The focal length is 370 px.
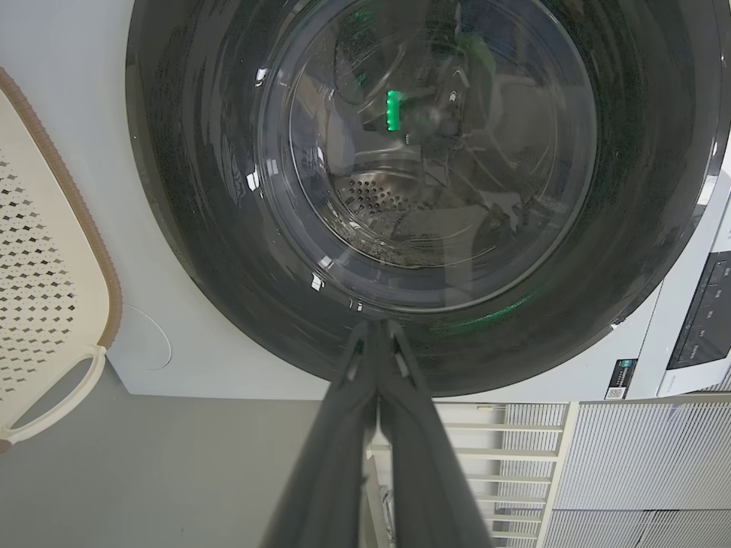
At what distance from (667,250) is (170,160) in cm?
40.7

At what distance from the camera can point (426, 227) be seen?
37.5cm

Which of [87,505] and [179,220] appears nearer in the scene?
[179,220]

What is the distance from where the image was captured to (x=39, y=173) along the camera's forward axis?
333mm

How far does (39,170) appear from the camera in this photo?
0.332 m

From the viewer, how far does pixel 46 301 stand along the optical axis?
1.254 feet

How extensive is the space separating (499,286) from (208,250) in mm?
275

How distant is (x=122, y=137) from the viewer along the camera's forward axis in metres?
0.340

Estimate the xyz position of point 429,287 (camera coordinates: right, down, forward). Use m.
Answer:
(0.066, 0.015, 0.387)

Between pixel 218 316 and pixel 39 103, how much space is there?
263 mm

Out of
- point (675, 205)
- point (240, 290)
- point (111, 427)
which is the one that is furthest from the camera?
point (111, 427)

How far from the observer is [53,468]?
1.451 feet

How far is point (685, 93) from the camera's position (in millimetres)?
231

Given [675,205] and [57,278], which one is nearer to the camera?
[675,205]

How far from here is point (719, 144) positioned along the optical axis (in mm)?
237

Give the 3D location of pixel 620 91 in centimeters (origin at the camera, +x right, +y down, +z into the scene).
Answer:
(18.6, -13.3, 25.3)

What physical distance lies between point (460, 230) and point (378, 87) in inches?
6.02

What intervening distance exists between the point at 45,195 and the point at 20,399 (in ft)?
0.590

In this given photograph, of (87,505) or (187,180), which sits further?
(87,505)

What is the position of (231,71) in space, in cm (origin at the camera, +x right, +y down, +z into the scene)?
(-10.2, -15.4, 28.1)

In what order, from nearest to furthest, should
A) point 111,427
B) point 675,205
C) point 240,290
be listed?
point 675,205 < point 240,290 < point 111,427

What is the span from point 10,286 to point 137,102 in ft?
0.833

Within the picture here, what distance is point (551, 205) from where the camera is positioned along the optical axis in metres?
0.319
